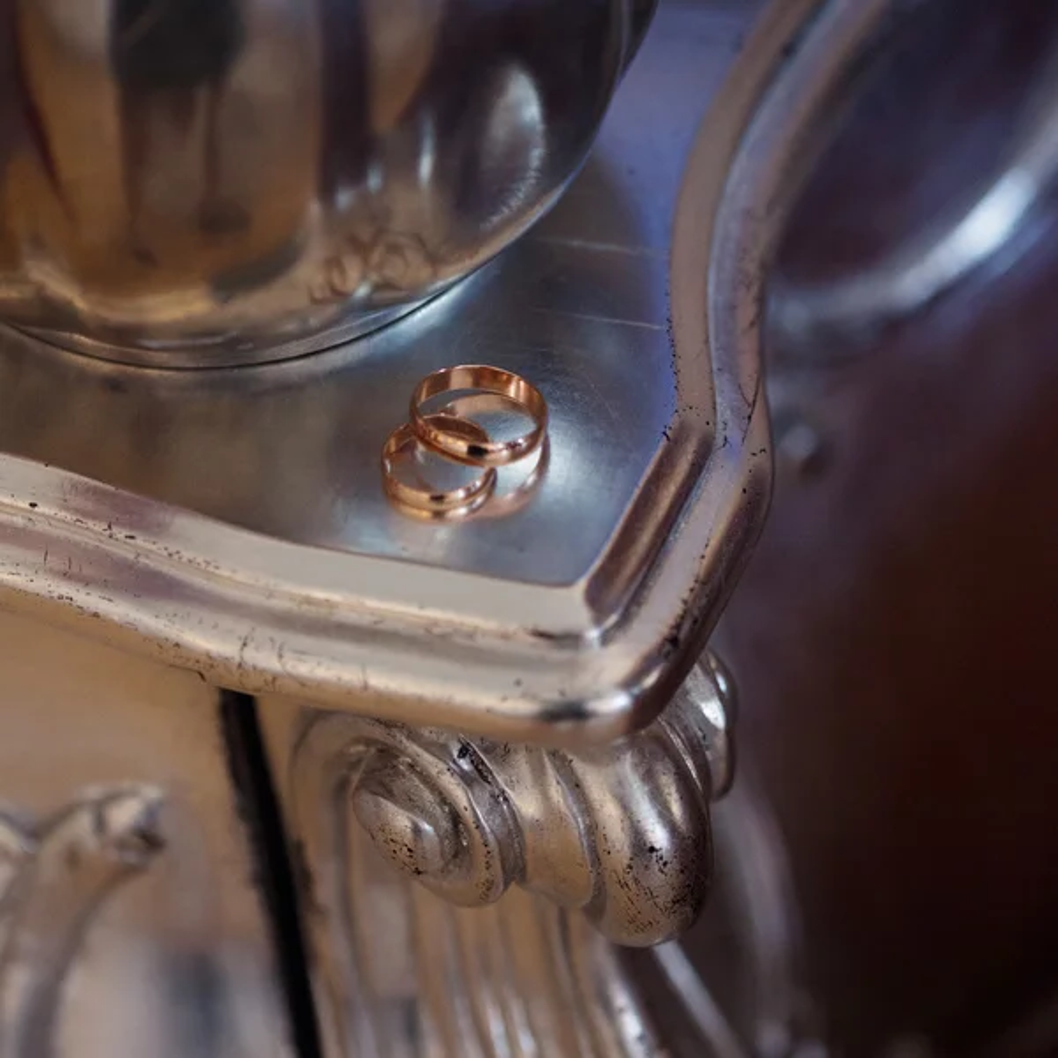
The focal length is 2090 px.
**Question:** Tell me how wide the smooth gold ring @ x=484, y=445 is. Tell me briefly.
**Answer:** Somewhere near 2.0cm.

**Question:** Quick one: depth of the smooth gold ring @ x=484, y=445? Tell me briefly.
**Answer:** About 30.8cm from the camera.

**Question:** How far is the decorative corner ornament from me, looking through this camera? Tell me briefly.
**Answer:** Around 31.2cm.

